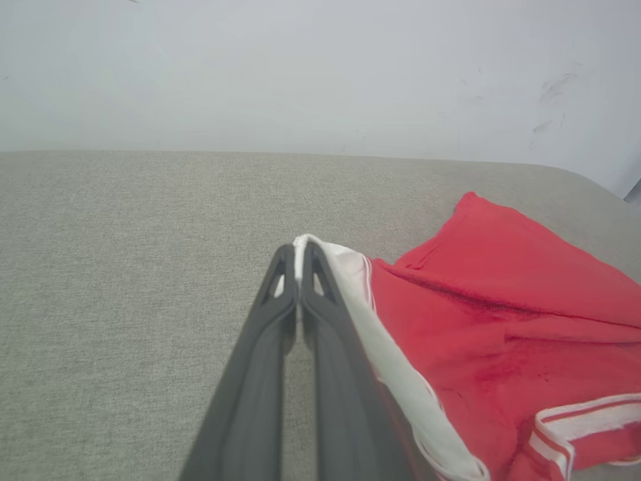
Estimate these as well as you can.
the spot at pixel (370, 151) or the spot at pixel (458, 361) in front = the spot at pixel (458, 361)
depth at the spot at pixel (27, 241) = 26.5 cm
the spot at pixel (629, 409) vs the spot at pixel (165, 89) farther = the spot at pixel (165, 89)
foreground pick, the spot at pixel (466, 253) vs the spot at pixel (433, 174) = the spot at pixel (466, 253)
